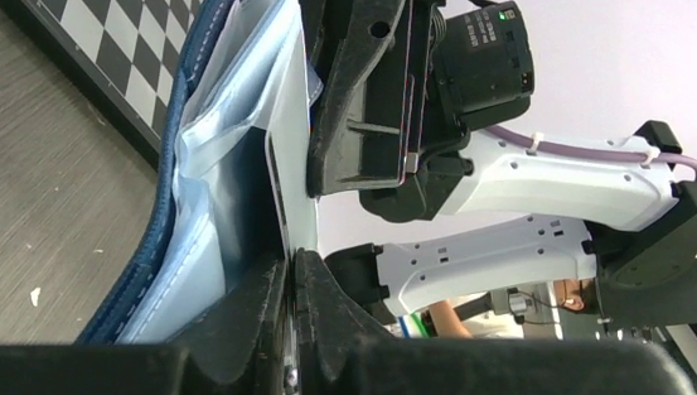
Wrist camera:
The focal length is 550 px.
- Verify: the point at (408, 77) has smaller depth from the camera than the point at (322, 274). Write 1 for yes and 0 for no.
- 0
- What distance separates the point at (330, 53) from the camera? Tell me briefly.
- The point at (330, 53) is at a depth of 0.214 meters.
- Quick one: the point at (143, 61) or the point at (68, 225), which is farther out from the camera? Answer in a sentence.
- Of the point at (68, 225) and the point at (143, 61), the one sitting further away is the point at (143, 61).
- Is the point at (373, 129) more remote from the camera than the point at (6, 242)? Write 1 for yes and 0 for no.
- 0
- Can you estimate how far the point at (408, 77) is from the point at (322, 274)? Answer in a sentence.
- A string stretched from the point at (322, 274) to the point at (408, 77) would measure 0.144 meters.
